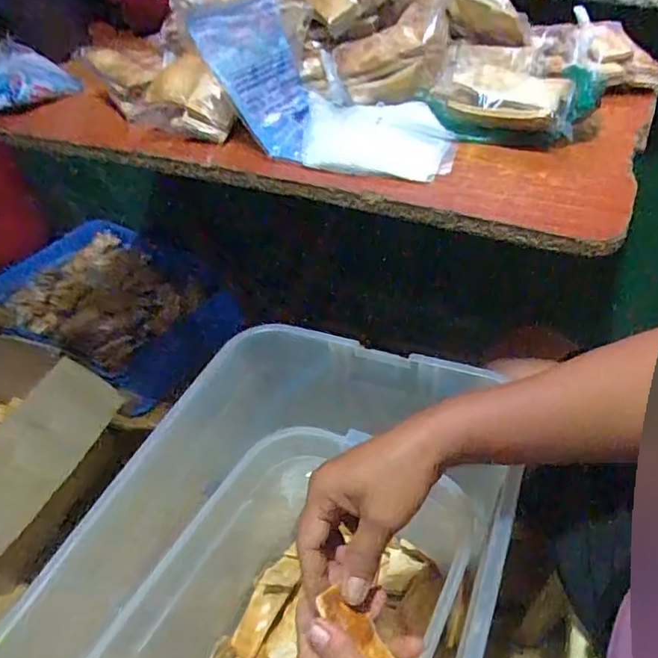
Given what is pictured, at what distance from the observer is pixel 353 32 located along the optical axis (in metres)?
0.574

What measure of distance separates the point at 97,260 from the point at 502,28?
4.115 ft

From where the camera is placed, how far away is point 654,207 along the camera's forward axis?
2.098 ft

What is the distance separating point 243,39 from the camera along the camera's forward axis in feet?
1.736

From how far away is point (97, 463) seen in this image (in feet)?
3.731

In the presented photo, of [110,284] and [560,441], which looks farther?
[110,284]

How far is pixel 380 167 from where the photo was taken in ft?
1.599

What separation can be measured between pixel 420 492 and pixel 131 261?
1.353 m

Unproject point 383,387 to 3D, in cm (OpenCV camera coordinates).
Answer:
(6.5, 6.7, 64.6)

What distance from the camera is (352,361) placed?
0.640 meters

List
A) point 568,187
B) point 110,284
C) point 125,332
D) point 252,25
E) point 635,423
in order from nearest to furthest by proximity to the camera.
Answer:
point 635,423 → point 568,187 → point 252,25 → point 125,332 → point 110,284

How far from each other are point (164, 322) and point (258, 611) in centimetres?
89.0

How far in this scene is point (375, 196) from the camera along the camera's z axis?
0.469 m

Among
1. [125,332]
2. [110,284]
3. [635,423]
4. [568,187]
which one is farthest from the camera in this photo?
[110,284]

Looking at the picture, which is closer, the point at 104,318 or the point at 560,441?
the point at 560,441

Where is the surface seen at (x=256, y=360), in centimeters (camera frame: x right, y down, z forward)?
(-7.9, 3.8, 67.7)

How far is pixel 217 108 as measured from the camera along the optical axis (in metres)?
0.547

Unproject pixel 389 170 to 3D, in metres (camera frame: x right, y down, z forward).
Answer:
(0.054, -0.133, 0.486)

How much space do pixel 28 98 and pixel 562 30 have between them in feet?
1.864

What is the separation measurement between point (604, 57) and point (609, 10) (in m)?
0.106

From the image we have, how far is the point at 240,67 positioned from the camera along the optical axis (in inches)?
20.60

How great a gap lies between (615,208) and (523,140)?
0.117 metres

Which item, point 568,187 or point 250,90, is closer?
point 568,187
